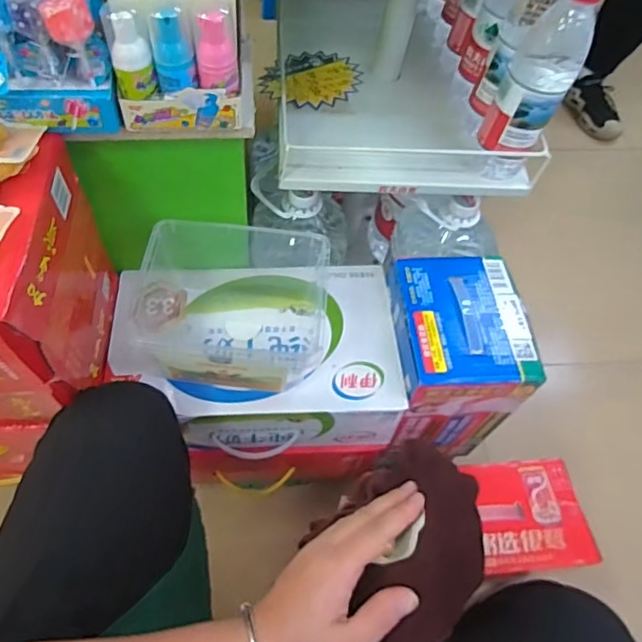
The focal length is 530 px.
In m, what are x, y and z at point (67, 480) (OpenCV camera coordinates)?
(-0.231, 0.142, 0.481)

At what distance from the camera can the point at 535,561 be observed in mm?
716

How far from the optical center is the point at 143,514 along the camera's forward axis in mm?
494

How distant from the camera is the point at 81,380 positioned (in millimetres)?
552

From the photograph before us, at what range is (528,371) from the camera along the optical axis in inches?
23.99

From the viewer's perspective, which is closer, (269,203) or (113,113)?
(113,113)

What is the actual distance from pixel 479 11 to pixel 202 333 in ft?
1.69

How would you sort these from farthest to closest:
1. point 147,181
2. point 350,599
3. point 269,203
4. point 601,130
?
point 601,130 > point 269,203 > point 147,181 > point 350,599

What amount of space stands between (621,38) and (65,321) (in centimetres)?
156.9

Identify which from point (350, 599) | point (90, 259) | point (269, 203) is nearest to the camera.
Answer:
point (350, 599)

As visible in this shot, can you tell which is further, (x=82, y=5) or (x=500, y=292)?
(x=500, y=292)

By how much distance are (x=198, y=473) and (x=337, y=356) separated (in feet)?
0.85

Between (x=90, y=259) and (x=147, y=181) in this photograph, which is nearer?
(x=90, y=259)

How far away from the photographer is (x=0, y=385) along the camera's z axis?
462 millimetres

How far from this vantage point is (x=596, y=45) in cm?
143.6

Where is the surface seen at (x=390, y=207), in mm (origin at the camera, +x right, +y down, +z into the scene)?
(117, -201, 912)

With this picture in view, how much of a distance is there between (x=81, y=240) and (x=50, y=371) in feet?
0.47

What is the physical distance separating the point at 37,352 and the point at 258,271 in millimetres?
315

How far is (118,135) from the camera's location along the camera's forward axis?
48.1cm

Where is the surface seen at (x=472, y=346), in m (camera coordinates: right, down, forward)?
(0.167, 0.024, 0.617)

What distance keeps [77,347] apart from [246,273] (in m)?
0.24

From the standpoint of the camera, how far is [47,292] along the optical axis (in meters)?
0.43

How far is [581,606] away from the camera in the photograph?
46.5 cm
